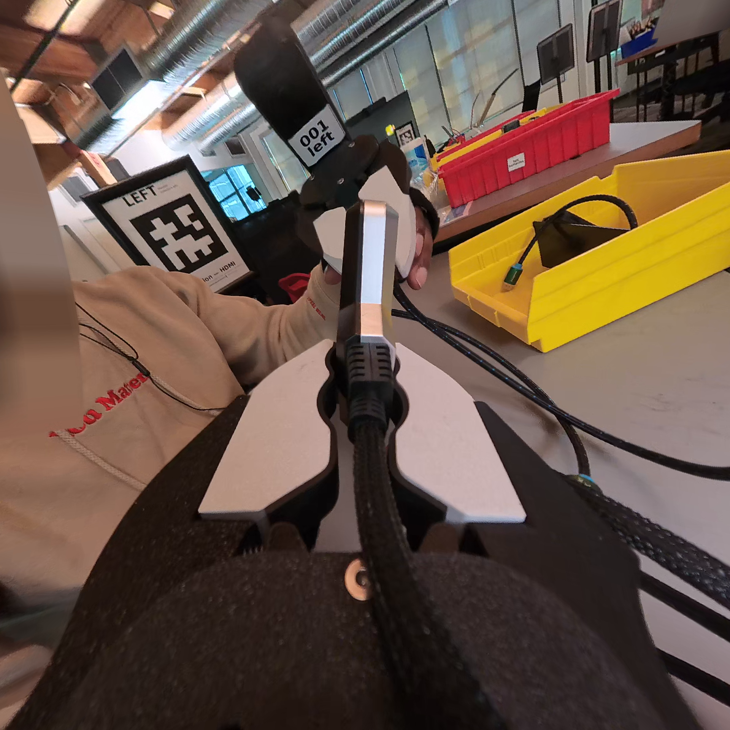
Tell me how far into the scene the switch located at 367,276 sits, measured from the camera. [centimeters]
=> 10.4 centimeters
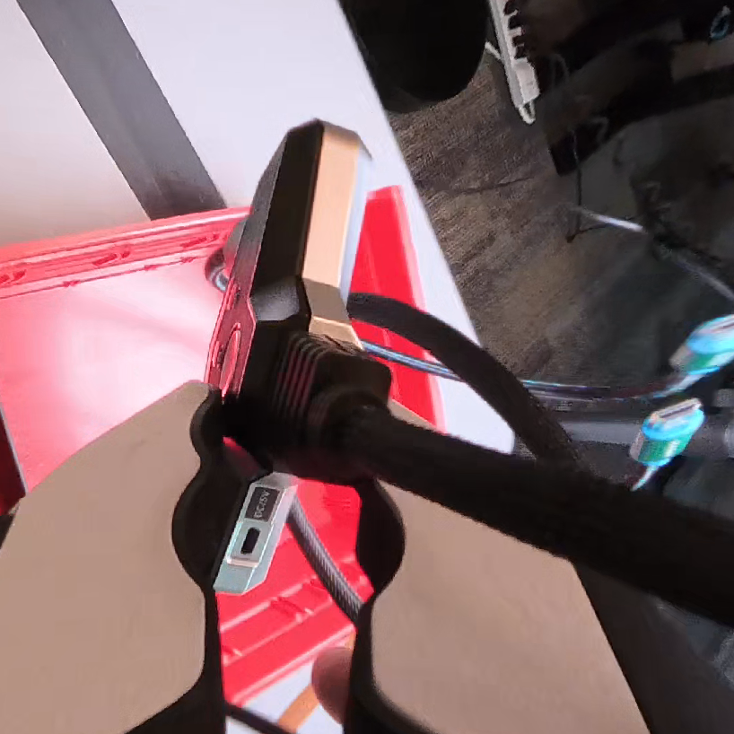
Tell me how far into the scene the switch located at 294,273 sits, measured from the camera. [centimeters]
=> 12.7 centimeters
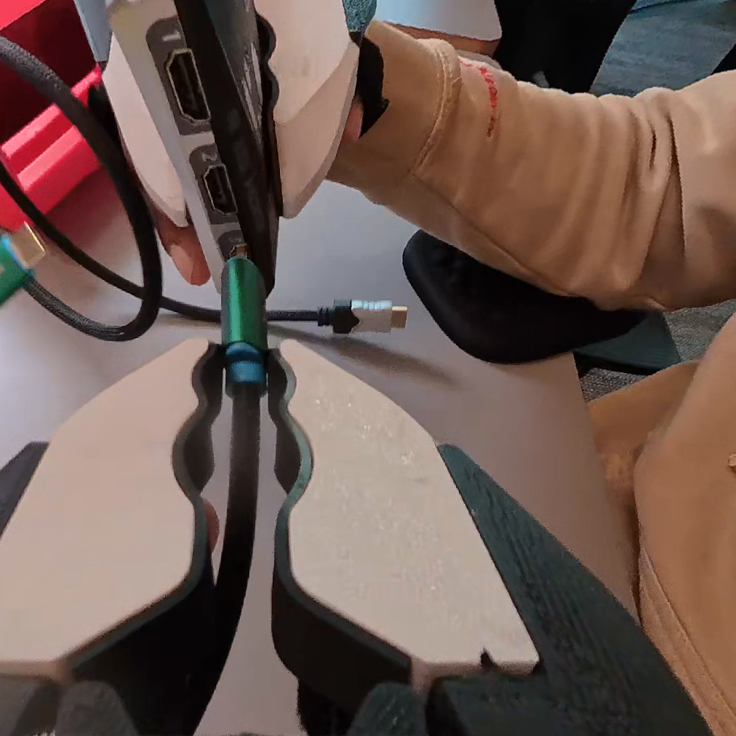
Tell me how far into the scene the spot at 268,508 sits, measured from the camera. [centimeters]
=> 31.4 centimeters
